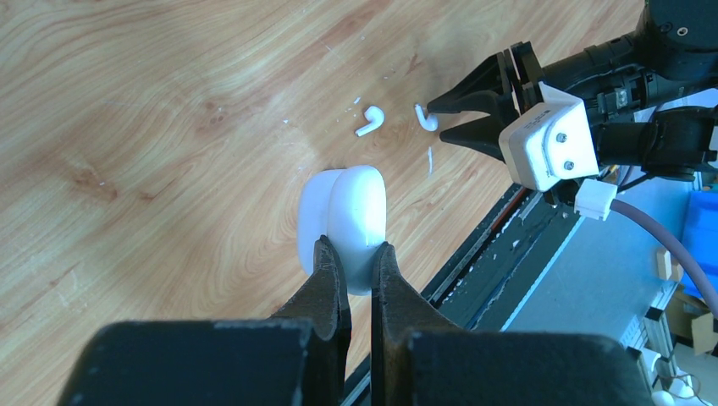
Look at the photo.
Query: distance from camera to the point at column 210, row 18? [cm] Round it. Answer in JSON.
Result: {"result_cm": 26}
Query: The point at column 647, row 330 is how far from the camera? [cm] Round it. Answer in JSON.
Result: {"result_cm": 79}
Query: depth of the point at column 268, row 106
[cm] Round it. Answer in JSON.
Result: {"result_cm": 29}
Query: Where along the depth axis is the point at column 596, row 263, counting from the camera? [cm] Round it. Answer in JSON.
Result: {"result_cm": 62}
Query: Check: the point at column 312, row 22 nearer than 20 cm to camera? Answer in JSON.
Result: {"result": false}
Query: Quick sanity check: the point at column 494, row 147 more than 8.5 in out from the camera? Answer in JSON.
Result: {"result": true}
